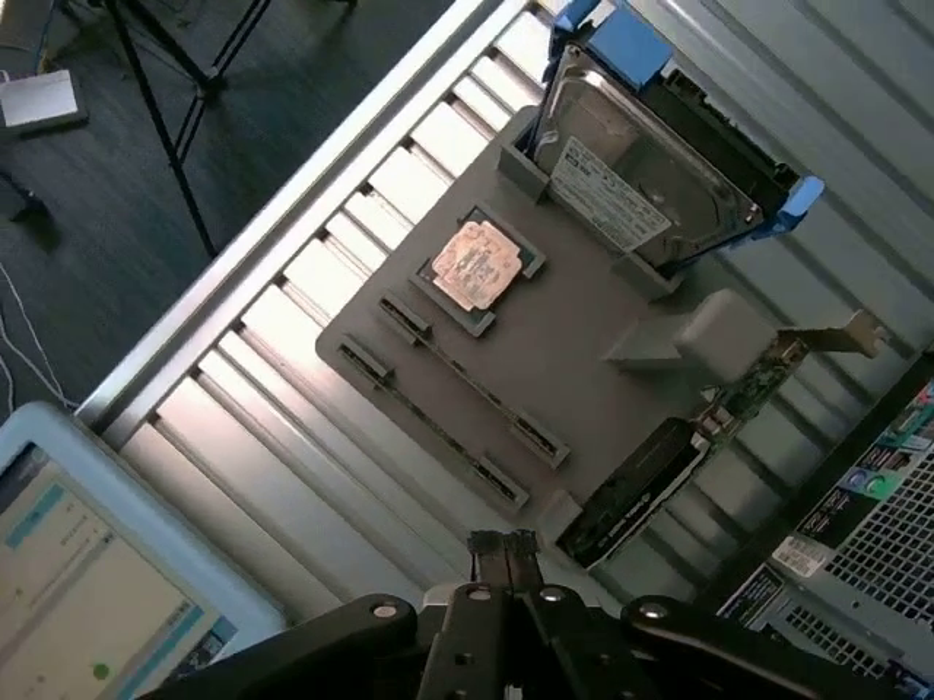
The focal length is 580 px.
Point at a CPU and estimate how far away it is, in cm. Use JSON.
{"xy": [479, 263], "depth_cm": 34.3}
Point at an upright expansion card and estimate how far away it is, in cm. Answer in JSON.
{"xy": [658, 467], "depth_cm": 28.8}
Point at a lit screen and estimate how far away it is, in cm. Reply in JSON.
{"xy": [89, 582], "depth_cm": 33.1}
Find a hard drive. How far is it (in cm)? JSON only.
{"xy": [642, 159], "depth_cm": 23.4}
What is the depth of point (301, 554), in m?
0.362
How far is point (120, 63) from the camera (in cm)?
121.2
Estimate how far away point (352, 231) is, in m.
0.366
